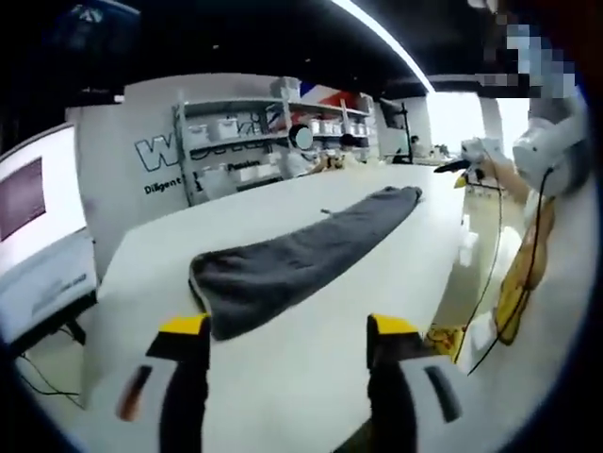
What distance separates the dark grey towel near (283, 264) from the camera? 30.9 centimeters or so.
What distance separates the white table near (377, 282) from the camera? 25.5 centimeters or so.
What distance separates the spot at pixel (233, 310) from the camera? 20.3 centimeters or so.
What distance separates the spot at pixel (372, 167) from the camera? 157.3 centimeters or so.
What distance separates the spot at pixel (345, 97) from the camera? 424.8 centimeters or so.
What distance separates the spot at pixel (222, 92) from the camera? 240.9 centimeters or so.
